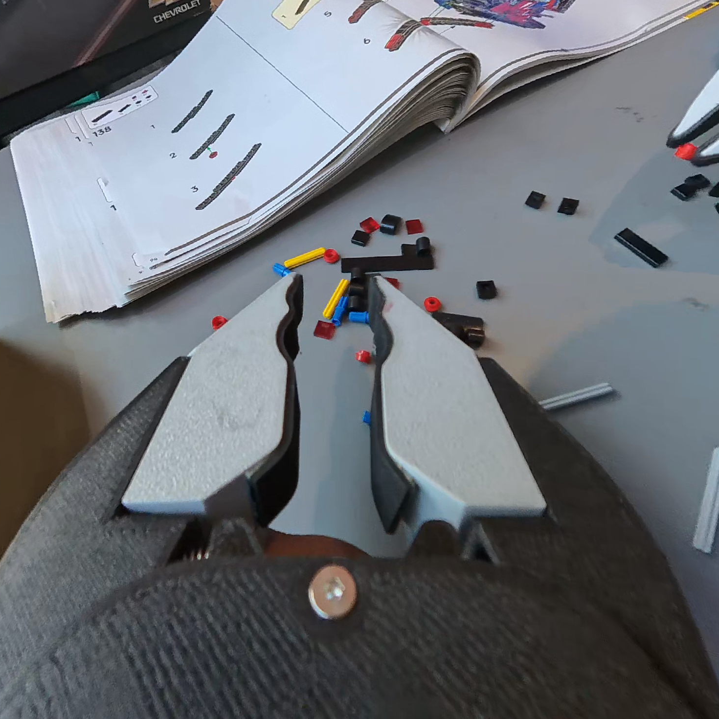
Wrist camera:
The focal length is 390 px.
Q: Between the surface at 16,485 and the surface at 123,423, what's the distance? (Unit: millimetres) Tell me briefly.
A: Around 145 mm.
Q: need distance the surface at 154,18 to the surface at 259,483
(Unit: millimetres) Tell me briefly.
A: Around 433 mm.
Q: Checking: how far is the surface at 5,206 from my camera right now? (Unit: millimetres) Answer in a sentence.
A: I'd estimate 241 mm.
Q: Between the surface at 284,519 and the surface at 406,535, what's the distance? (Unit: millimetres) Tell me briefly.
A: About 47 mm apart.
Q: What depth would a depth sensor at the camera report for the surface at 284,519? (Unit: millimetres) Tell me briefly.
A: Somewhere near 161 mm.
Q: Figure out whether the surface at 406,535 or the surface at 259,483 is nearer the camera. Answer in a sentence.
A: The surface at 259,483 is nearer.
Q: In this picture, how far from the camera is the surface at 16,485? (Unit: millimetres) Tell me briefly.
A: Approximately 170 mm.
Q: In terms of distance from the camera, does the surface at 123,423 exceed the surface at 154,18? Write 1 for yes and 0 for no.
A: 0
